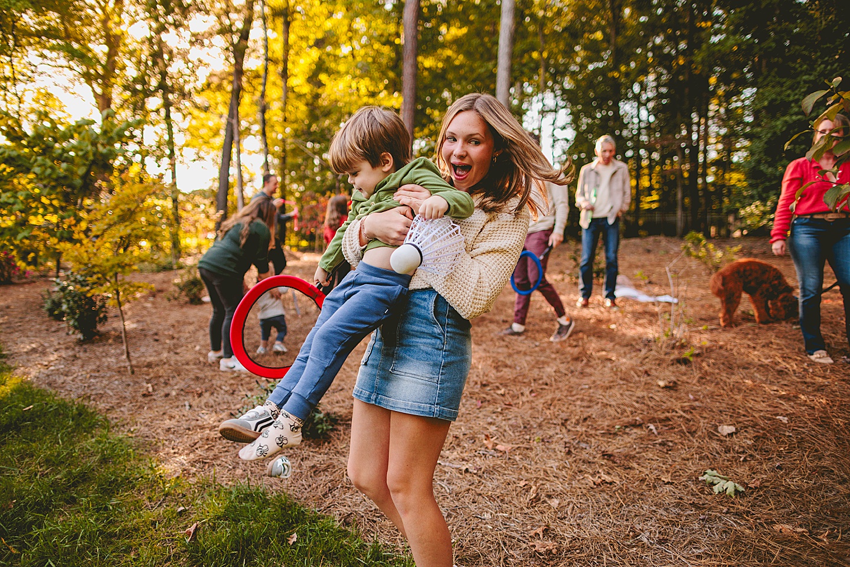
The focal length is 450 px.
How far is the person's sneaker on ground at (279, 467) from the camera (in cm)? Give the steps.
Endpoints: (267, 468), (291, 468)
Actual size ≈ 9.1 cm
Apparent size = 291 − 267 = 24 px
Depth = focal length × actual size ÷ apparent size = 450 × 9.1 ÷ 24 = 170.6 cm
